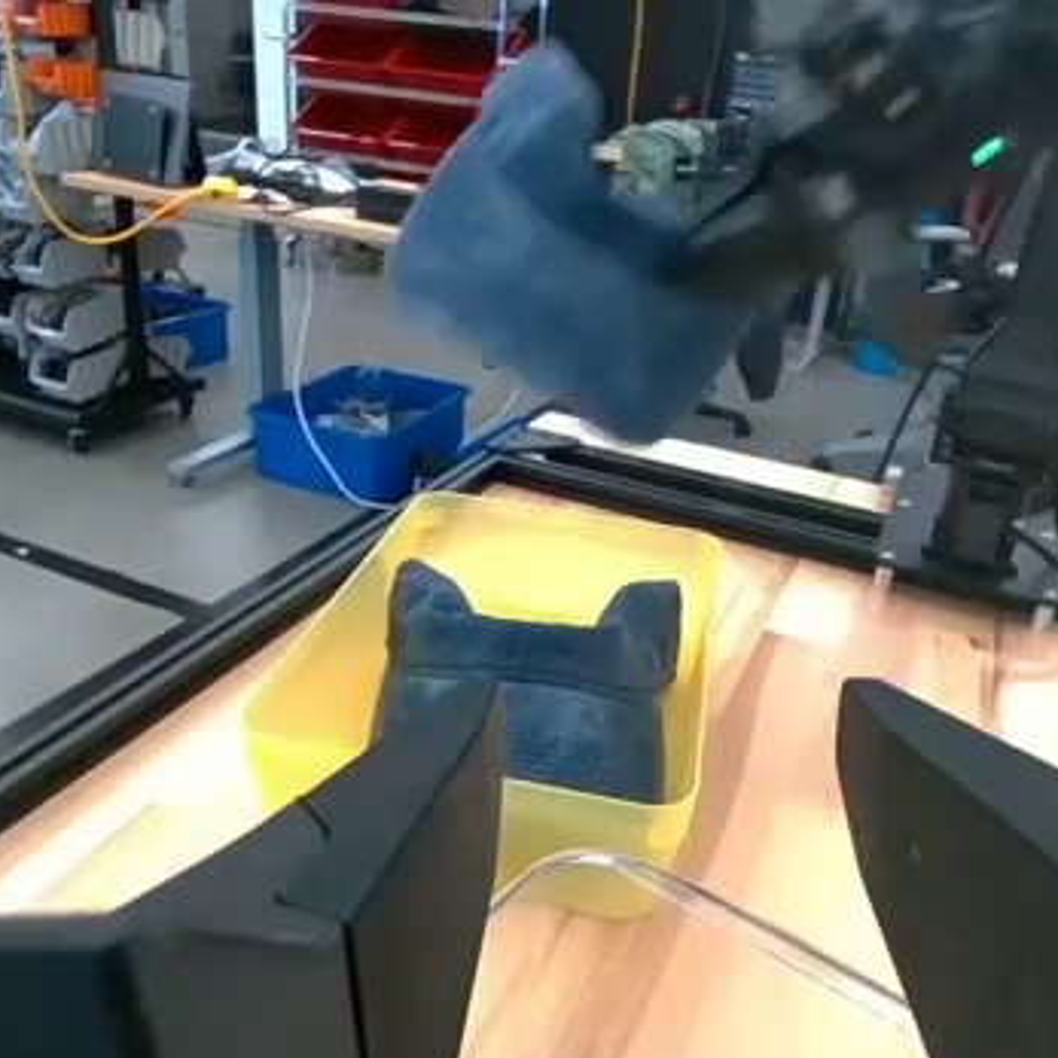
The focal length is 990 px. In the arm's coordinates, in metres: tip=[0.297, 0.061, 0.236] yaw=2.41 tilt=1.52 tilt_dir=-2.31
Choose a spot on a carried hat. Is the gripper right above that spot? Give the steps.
Carried hat: pixel (565, 245)
Where the gripper would land: below the picture
Offset right in the picture ≈ -0.023 m
Offset up in the picture ≈ 0.331 m
Picture right, in the arm's axes = (cos(yaw), sin(yaw)) = (cos(2.41), sin(2.41)) = (-0.744, 0.668)
Picture up, in the arm's axes = (-sin(yaw), cos(yaw)) = (-0.668, -0.744)
Move = offset right · picture right + offset up · picture up = -0.023 · (-0.744, 0.668) + 0.331 · (-0.668, -0.744) = (-0.204, -0.262) m
New position = tip + move = (0.297, 0.061) + (-0.204, -0.262) = (0.093, -0.201) m
Distance to move = √((-0.204)² + (-0.262)²) = 0.332 m
Lined up (within 0.02 m)? 0.332 ≥ 0.02, so no
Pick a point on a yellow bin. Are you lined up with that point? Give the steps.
Yellow bin: pixel (321, 687)
Where the gripper would land: below the picture
Offset right in the picture ≈ -0.111 m
Offset up in the picture ≈ 0.293 m
Picture right, in the arm's axes = (cos(yaw), sin(yaw)) = (cos(2.41), sin(2.41)) = (-0.744, 0.668)
Picture up, in the arm's axes = (-sin(yaw), cos(yaw)) = (-0.668, -0.744)
Move = offset right · picture right + offset up · picture up = -0.111 · (-0.744, 0.668) + 0.293 · (-0.668, -0.744) = (-0.113, -0.292) m
New position = tip + move = (0.297, 0.061) + (-0.113, -0.292) = (0.184, -0.231) m
Distance to move = √((-0.113)² + (-0.292)²) = 0.313 m
Lined up (within 0.02 m)? 0.313 ≥ 0.02, so no
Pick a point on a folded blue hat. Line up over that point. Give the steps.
Folded blue hat: pixel (535, 687)
Where the gripper would land: below the picture
Offset right in the picture ≈ -0.016 m
Offset up in the picture ≈ 0.198 m
Picture right, in the arm's axes = (cos(yaw), sin(yaw)) = (cos(2.41), sin(2.41)) = (-0.744, 0.668)
Picture up, in the arm's axes = (-sin(yaw), cos(yaw)) = (-0.668, -0.744)
Move = offset right · picture right + offset up · picture up = -0.016 · (-0.744, 0.668) + 0.198 · (-0.668, -0.744) = (-0.120, -0.158) m
New position = tip + move = (0.297, 0.061) + (-0.120, -0.158) = (0.177, -0.097) m
Distance to move = √((-0.120)² + (-0.158)²) = 0.198 m
Lined up already (within 0.02 m)? 0.198 ≥ 0.02, so no
